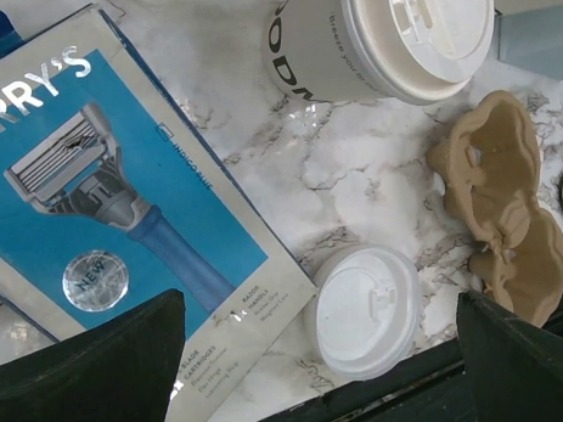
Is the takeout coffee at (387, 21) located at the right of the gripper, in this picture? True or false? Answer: true
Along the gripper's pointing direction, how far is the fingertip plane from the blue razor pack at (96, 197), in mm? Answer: 73 millimeters
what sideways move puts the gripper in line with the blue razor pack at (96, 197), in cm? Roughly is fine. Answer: left 11 centimeters
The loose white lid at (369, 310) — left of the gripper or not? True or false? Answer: false
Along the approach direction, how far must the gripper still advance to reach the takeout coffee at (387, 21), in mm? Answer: 114 millimeters
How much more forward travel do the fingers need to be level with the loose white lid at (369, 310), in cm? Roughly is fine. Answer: 10 centimeters
